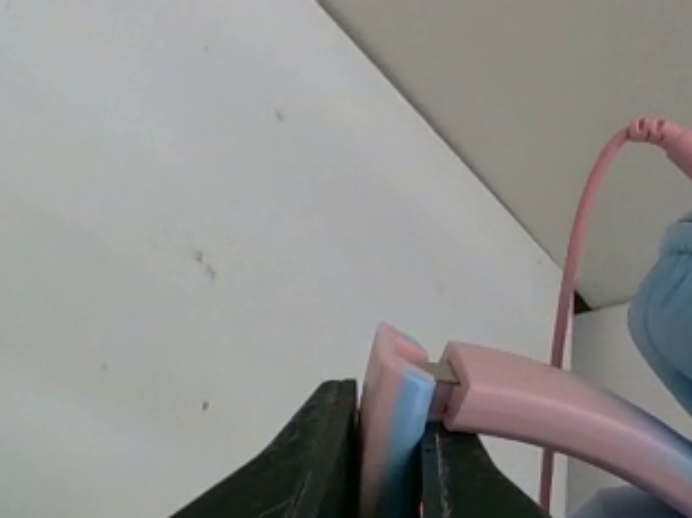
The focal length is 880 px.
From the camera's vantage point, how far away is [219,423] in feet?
1.955

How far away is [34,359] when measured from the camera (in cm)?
50.5

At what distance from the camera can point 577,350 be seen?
113.6 cm

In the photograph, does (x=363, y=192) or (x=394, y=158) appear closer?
(x=363, y=192)

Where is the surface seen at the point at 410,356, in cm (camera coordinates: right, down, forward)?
(1.0, 1.5, 12.8)

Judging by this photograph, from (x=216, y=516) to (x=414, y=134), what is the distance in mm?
824

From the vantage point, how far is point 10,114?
536mm

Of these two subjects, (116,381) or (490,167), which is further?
(490,167)

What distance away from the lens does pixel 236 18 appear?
0.720 m

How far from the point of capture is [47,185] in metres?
0.543

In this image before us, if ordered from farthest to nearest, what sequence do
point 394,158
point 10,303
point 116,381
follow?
point 394,158, point 116,381, point 10,303

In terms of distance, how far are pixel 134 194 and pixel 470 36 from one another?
14.81 inches

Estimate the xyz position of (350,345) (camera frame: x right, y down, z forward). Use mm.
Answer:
(5, 73, 729)

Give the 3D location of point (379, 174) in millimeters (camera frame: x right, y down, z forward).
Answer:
(33, -78, 826)

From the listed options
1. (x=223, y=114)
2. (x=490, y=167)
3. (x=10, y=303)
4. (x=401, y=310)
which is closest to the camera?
(x=10, y=303)

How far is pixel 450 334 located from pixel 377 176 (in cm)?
17.0

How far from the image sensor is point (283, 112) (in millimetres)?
736

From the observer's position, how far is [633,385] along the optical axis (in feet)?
3.460

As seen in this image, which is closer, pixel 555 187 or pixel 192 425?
pixel 192 425

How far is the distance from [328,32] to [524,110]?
213 millimetres

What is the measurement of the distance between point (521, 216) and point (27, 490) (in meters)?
0.686

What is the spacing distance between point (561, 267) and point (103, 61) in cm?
66.8

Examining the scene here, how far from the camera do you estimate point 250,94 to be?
27.91 inches
